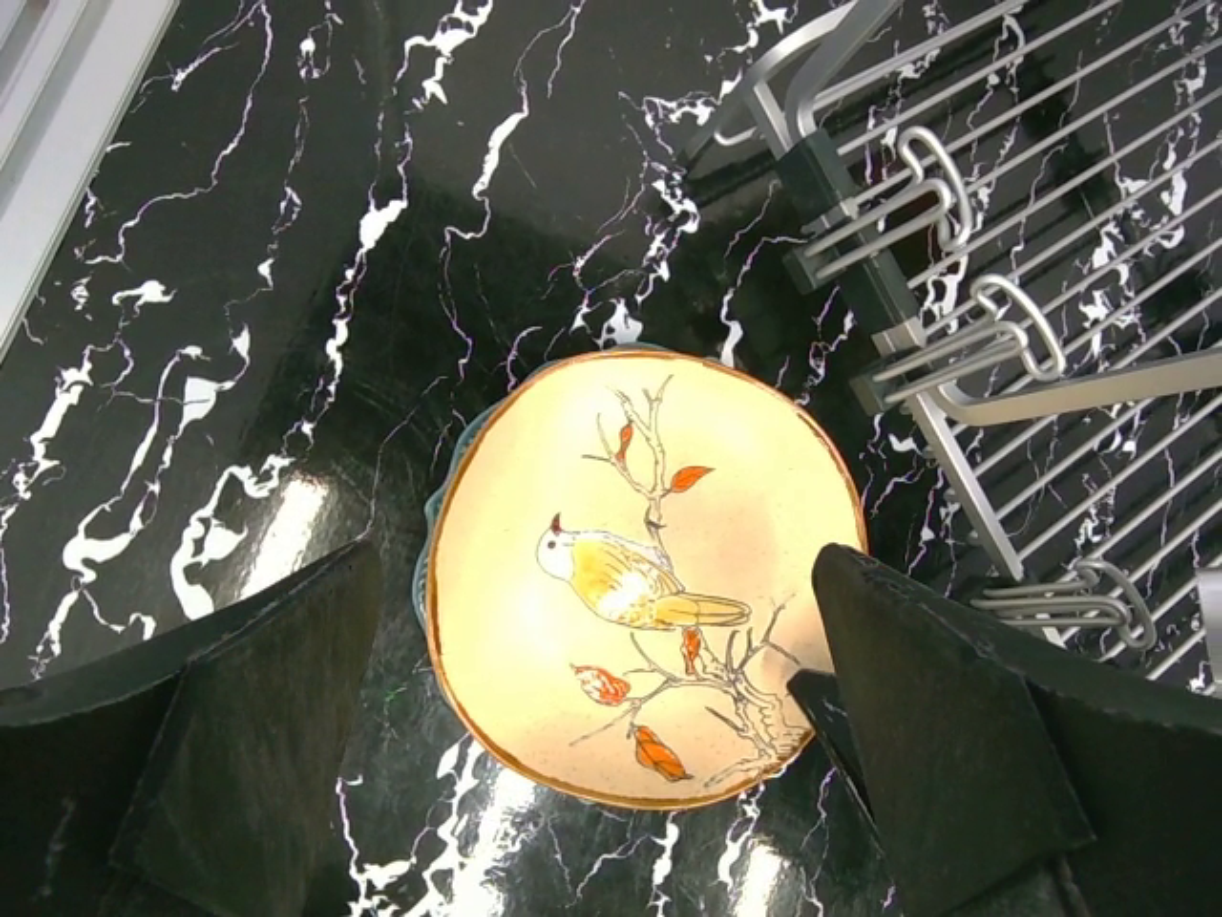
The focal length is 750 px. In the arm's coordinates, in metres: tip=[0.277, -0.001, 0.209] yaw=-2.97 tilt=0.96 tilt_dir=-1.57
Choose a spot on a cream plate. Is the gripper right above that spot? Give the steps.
Cream plate: pixel (638, 514)
Where the gripper would land: (508, 540)
Gap right in the picture ≈ 0.059 m
Gap up in the picture ≈ 0.012 m
Picture right, in the arm's axes = (cos(yaw), sin(yaw)) = (cos(-2.97), sin(-2.97)) = (-0.985, -0.171)
Picture up, in the arm's axes = (-sin(yaw), cos(yaw)) = (0.171, -0.985)
Move = gap right * picture right + gap up * picture up = 0.059 * (-0.985, -0.171) + 0.012 * (0.171, -0.985) = (-0.056, -0.022) m
Target = tip + move = (0.277, -0.001) + (-0.056, -0.022) = (0.221, -0.023) m
Distance to move = sqrt((-0.056)^2 + (-0.022)^2) = 0.060 m
Lined up (within 0.02 m)? 0.060 >= 0.02, so no
